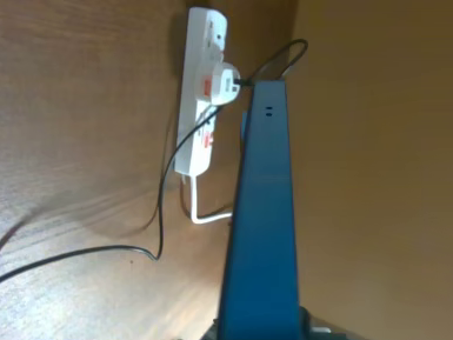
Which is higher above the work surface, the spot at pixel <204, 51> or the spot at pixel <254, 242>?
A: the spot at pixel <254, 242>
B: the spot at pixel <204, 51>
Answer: A
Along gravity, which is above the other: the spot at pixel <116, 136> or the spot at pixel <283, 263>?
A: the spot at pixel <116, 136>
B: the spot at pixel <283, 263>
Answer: B
